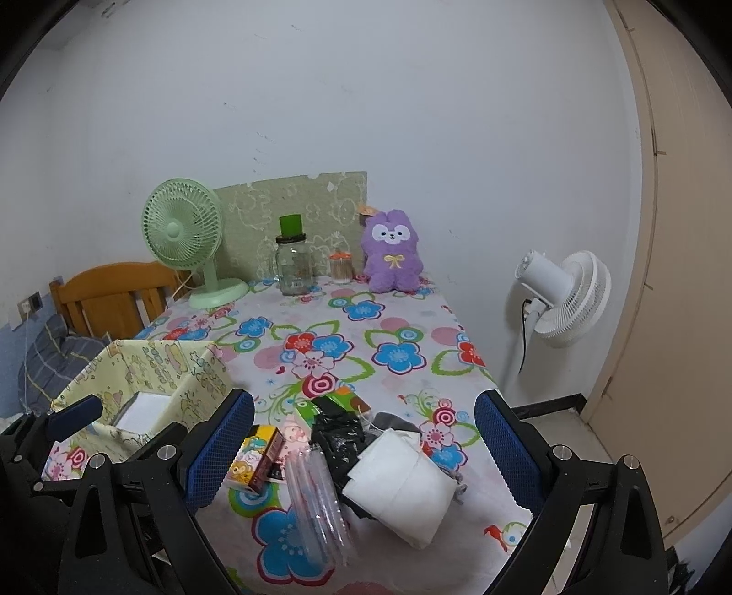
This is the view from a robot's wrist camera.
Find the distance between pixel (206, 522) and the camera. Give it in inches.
7.0 inches.
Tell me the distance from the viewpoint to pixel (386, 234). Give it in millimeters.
652 millimeters.
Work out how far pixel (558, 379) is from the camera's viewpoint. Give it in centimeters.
100.3 centimeters.
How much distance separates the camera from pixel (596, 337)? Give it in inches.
35.8 inches.
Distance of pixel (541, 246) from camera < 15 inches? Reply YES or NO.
NO.
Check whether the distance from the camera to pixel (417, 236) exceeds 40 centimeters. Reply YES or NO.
YES.
